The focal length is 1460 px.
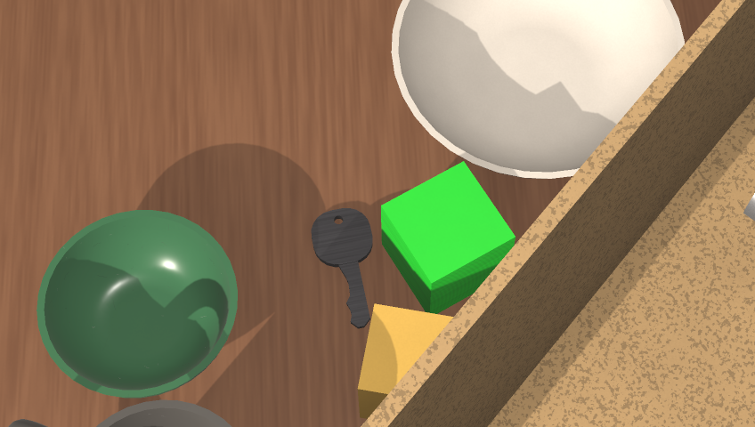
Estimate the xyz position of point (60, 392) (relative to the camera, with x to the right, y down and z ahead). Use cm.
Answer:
(-13.0, 7.4, 60.3)

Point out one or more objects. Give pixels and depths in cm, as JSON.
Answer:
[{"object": "key", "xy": [345, 253], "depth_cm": 62.4}, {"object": "cube", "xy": [445, 237], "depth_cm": 58.7}]

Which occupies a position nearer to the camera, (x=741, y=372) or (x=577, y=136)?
(x=741, y=372)

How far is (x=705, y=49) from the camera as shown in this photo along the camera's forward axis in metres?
0.473

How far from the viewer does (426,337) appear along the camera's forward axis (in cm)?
57.0

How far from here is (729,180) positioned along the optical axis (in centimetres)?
63.6

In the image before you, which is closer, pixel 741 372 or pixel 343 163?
pixel 741 372

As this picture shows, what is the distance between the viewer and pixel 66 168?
0.646 metres

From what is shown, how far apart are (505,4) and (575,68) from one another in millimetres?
45

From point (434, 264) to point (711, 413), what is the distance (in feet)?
0.422

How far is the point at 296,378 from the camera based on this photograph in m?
0.604

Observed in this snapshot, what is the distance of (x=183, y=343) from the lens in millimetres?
607

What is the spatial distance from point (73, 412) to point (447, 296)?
16.0 centimetres

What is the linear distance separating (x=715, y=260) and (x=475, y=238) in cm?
11.0

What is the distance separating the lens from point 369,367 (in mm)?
566

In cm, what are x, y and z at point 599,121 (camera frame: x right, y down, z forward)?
(9.8, -4.1, 64.6)

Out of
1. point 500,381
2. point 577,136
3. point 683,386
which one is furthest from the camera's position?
point 577,136

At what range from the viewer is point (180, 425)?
1.773ft
